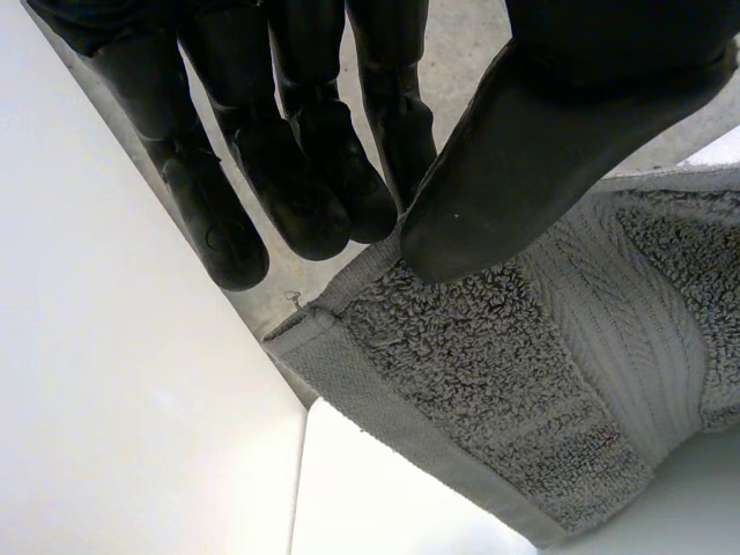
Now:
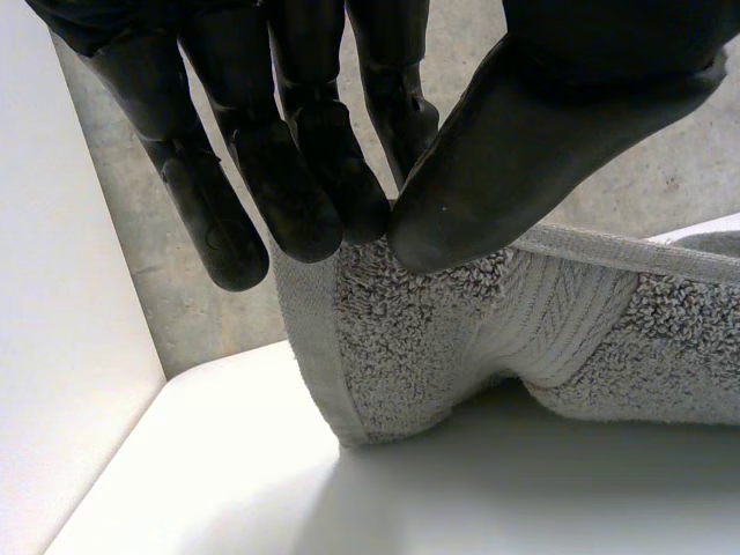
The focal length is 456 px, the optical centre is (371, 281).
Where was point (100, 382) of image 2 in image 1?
[268, 427]
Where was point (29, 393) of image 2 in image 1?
[236, 451]
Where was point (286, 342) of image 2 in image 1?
hidden
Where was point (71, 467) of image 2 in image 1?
[278, 496]
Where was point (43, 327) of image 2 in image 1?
[223, 400]
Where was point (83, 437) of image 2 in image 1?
[276, 472]
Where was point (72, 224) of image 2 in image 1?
[205, 312]
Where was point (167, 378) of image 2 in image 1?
[305, 407]
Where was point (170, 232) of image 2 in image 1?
[270, 289]
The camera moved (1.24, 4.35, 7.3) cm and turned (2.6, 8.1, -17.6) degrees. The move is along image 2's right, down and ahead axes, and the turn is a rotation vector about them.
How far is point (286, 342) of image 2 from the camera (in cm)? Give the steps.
Match in image 1: hidden, so can't triangulate
Estimated depth ≈ 59.5 cm
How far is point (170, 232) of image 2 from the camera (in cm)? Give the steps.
Match in image 1: (270, 289)
Lens distortion: small
Without the rotation = (270, 289) rotated by (-2.6, -8.1, 17.6) degrees = (200, 268)
Shift in y = 268 - 232 = 36 px
Pixels from centre = 268 - 281 = -13 px
Depth = (focal length · move down - pixels from centre · move ahead) / shift = (456 · 4.35 - (-13) · 7.3) / 36 = (1983.6 - (-94.9)) / 36 = 2078.5 / 36 = 57.7 cm
